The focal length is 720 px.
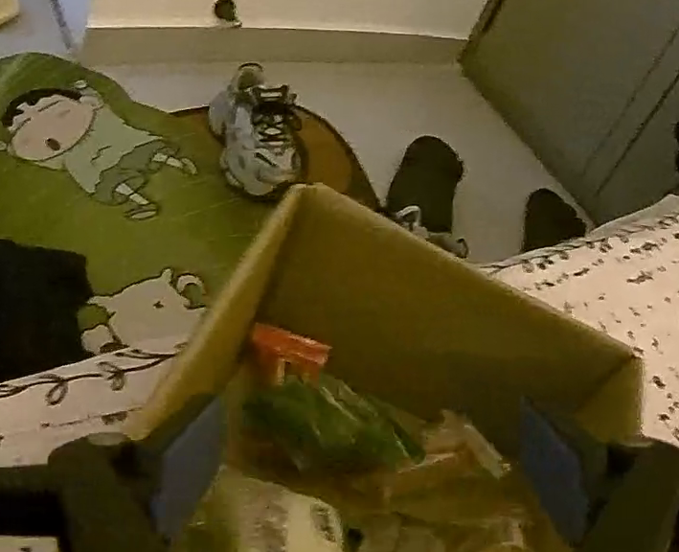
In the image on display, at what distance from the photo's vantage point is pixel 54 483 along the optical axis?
8.7cm

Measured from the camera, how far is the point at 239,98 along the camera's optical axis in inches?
42.14

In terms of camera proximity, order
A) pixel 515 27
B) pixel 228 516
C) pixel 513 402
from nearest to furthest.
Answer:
pixel 228 516 < pixel 513 402 < pixel 515 27

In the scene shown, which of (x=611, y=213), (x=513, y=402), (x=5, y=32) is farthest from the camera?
(x=611, y=213)

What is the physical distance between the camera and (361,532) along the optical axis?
24.3 cm

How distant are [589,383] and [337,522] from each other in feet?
0.380

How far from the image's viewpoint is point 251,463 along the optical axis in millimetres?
272

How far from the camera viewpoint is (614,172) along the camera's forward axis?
1344 mm

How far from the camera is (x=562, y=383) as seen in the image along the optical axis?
279 millimetres

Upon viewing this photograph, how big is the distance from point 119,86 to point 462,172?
61.4 centimetres

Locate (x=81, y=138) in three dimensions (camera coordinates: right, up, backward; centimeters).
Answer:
(-39.7, 20.6, -103.2)

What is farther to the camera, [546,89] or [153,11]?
[546,89]

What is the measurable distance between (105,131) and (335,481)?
0.928 metres

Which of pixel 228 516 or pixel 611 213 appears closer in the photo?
pixel 228 516

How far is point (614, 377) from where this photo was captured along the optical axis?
0.266 meters

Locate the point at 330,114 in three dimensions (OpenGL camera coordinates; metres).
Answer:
(-0.017, 0.301, -1.314)

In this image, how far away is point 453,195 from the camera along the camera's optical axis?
1195 mm

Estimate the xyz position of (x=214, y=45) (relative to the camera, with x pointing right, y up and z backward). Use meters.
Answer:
(-0.236, 0.424, -1.263)

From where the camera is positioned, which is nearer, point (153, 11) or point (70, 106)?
point (70, 106)

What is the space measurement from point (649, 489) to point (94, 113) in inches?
44.20

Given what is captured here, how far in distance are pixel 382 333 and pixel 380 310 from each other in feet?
0.039

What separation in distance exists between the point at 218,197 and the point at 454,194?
41.9cm

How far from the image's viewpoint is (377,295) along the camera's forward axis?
0.286 m
